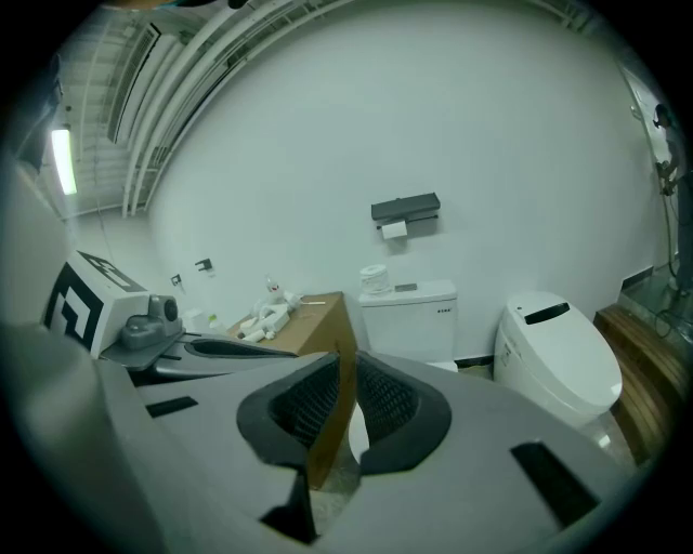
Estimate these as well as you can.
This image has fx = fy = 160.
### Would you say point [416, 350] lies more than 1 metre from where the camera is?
No

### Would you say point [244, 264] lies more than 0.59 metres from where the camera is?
Yes

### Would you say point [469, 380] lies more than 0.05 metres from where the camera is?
Yes

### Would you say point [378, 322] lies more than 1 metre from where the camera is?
No

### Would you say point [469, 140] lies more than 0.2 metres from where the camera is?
Yes

